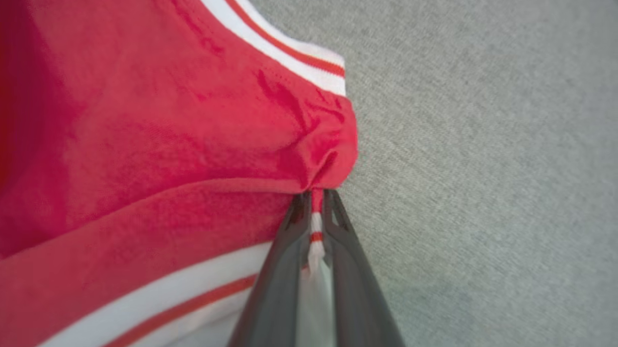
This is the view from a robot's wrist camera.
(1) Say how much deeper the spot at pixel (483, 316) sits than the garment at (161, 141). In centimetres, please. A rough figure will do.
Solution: 2 centimetres.
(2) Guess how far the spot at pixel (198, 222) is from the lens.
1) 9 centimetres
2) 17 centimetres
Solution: 1)
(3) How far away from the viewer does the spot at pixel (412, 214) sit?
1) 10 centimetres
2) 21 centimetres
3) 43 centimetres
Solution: 1)
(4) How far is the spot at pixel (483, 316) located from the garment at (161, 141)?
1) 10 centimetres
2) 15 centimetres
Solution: 2)
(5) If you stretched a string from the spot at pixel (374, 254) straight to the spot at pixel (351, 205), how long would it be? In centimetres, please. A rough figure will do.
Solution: 2 centimetres.
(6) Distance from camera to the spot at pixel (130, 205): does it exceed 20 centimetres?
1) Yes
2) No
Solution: 2)
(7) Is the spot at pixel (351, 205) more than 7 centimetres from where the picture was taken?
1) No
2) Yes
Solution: 2)
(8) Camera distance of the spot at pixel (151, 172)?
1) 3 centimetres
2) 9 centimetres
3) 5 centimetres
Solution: 2)
